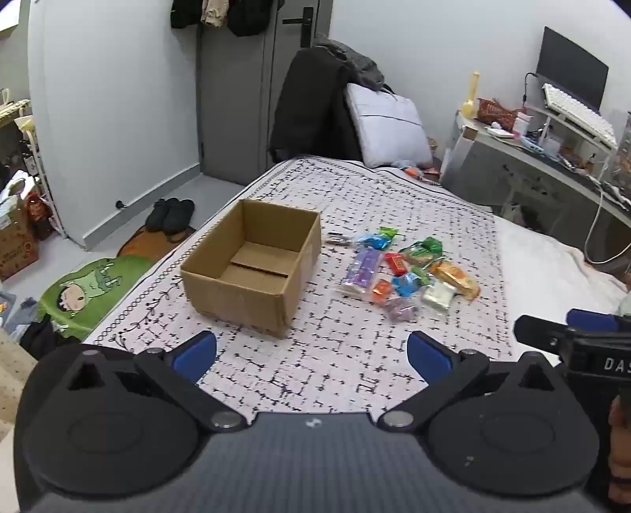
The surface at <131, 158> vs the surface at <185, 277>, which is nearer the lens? surface at <185, 277>
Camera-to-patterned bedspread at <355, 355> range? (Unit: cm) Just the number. 40.4
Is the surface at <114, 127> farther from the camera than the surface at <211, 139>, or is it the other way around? surface at <211, 139>
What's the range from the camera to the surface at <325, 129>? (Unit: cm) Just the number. 85.0
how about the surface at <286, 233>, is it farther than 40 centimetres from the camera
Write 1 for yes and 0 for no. 1
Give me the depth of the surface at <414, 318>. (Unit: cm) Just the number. 46.0
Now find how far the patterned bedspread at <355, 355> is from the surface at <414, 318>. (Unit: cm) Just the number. 12.7
